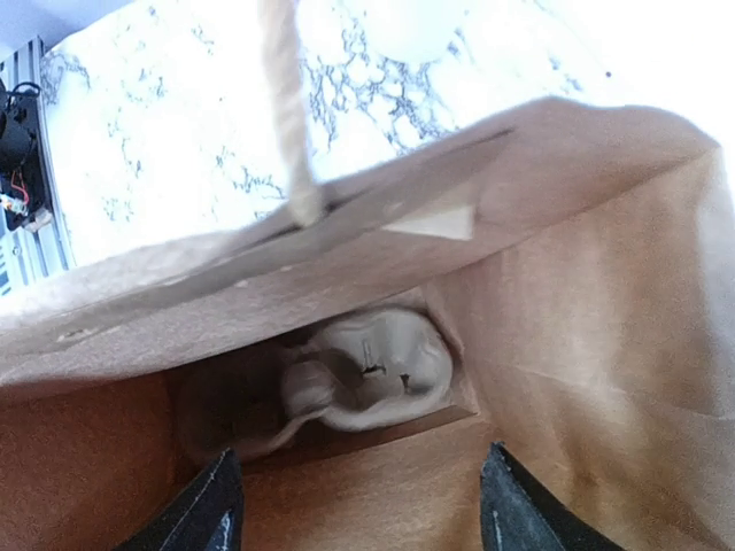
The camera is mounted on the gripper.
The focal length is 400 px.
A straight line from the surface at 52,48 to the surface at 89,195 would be 283 mm long.
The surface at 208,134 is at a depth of 377 mm.
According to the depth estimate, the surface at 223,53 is 398 mm from the camera.
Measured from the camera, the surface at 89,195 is 356 mm away.
